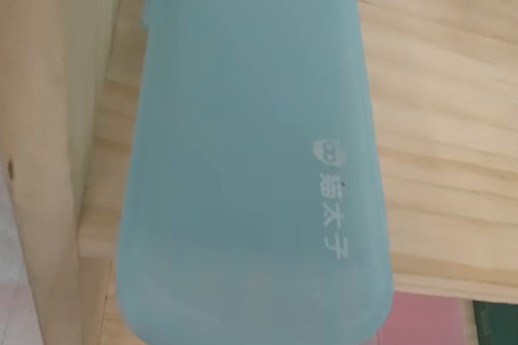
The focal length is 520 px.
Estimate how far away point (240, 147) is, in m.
0.147
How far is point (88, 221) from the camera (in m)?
0.142
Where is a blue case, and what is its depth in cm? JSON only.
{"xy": [252, 98], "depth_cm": 15.8}
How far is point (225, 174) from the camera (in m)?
0.141
